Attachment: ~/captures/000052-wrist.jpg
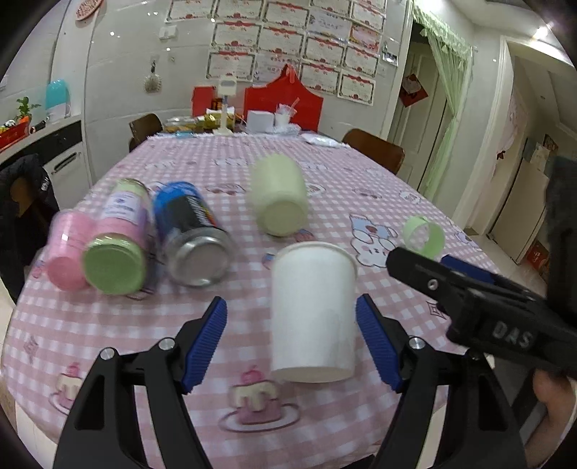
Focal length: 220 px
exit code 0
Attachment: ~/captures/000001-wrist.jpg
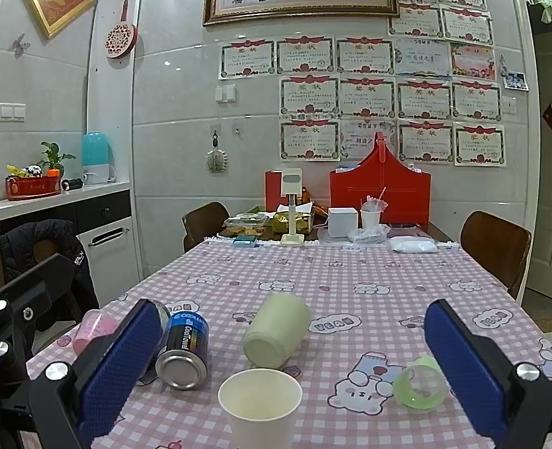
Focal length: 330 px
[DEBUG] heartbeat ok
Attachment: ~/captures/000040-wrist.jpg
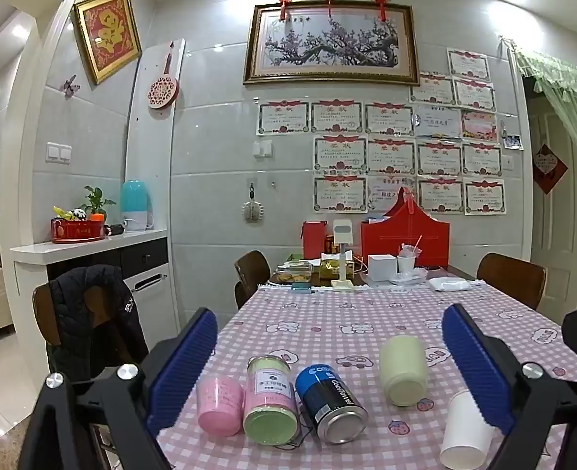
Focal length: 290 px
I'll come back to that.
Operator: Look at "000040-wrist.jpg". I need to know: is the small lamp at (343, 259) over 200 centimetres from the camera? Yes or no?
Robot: no
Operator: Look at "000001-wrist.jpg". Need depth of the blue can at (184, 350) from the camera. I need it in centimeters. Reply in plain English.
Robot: The camera depth at the blue can at (184, 350) is 37.0 centimetres.
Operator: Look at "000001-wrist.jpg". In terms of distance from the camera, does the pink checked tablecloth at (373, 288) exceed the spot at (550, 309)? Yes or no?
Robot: no
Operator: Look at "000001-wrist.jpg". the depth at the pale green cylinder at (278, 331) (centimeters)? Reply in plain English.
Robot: The z-distance from the camera to the pale green cylinder at (278, 331) is 42.0 centimetres.
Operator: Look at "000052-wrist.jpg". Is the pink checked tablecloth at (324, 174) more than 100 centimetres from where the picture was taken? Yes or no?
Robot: no
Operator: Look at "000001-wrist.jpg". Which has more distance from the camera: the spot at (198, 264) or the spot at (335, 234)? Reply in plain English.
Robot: Looking at the spot at (335, 234) and the spot at (198, 264), the one further back is the spot at (335, 234).
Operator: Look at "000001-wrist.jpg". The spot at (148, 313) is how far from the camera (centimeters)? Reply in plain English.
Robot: The spot at (148, 313) sits 10.4 centimetres from the camera.
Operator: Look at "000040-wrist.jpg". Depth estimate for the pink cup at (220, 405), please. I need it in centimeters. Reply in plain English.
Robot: Looking through the camera, the pink cup at (220, 405) is about 31.2 centimetres away.
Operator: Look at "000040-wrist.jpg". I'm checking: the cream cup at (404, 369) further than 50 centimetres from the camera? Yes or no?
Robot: no
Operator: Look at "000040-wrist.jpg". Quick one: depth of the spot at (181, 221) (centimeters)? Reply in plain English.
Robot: The camera's distance to the spot at (181, 221) comes out to 162.6 centimetres.
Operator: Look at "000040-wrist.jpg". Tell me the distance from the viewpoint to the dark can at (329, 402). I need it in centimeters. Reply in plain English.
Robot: The dark can at (329, 402) appears at a camera distance of 30.5 centimetres.
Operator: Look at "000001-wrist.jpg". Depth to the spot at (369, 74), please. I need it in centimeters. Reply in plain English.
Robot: The camera depth at the spot at (369, 74) is 137.0 centimetres.
